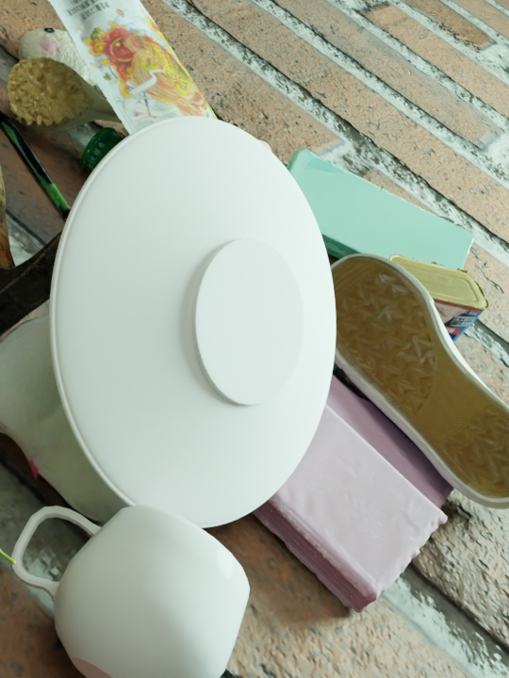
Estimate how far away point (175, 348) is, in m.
0.461
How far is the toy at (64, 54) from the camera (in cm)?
79.4
